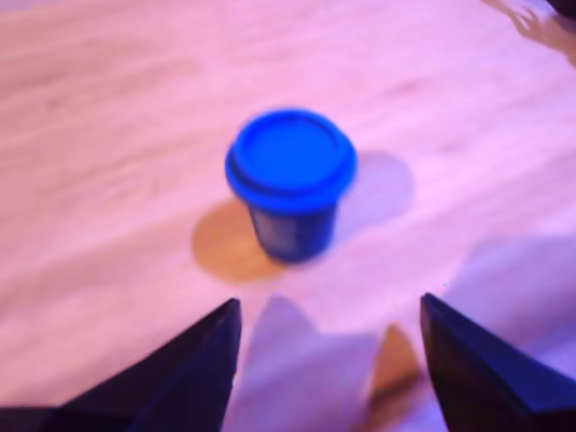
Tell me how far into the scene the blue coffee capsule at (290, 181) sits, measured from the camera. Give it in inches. About 4.8 in.
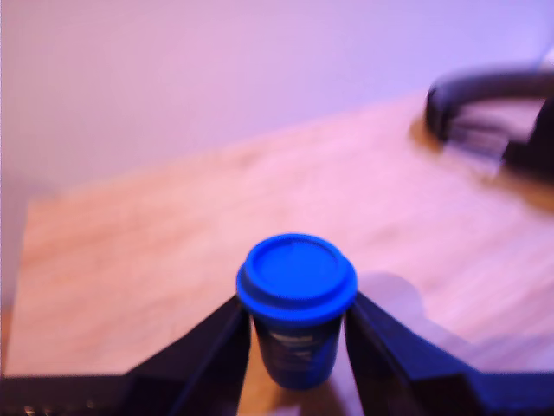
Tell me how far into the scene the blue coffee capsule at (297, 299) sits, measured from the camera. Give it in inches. About 3.9 in.
